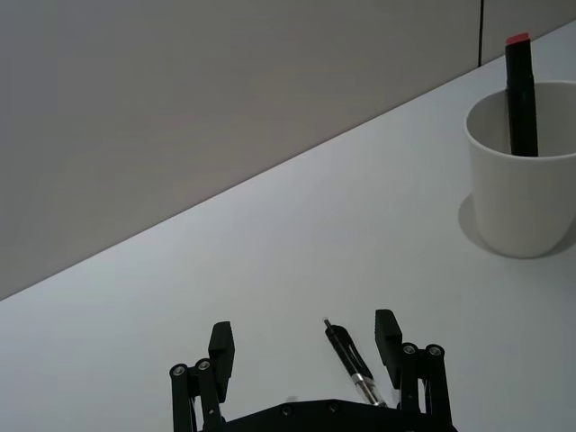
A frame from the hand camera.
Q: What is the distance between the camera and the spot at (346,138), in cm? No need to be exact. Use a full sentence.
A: The camera is separated from the spot at (346,138) by 47 cm.
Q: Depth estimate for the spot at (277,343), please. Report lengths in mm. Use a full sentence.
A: The distance from the camera to the spot at (277,343) is 293 mm.
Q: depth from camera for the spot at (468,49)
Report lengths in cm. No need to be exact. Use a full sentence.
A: Along the camera's viewing axis, the spot at (468,49) is 48 cm out.
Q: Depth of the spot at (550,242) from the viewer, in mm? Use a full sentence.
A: The camera is separated from the spot at (550,242) by 271 mm.
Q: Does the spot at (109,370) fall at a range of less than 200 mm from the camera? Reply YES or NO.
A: NO
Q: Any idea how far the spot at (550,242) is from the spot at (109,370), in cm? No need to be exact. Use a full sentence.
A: The spot at (550,242) and the spot at (109,370) are 39 cm apart.
